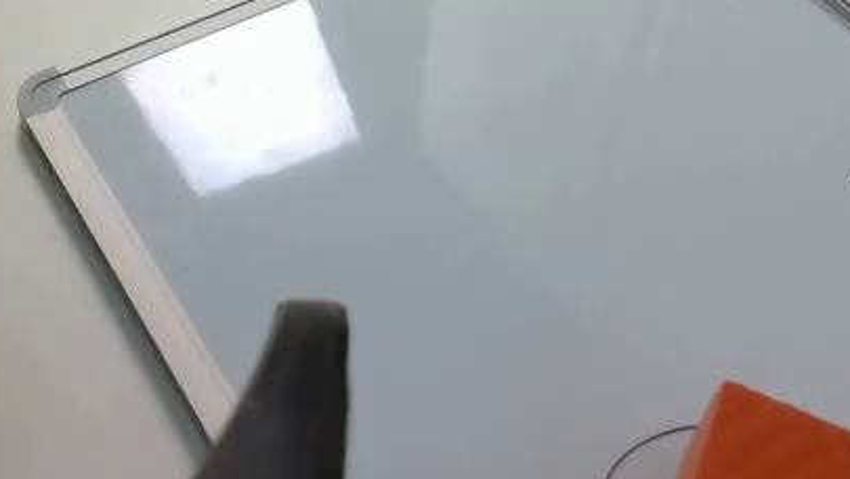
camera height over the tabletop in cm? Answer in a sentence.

The lens's height over the tabletop is 45 centimetres.

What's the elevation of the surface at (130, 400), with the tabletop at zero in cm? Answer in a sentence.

The surface at (130, 400) is 0 centimetres above the tabletop.

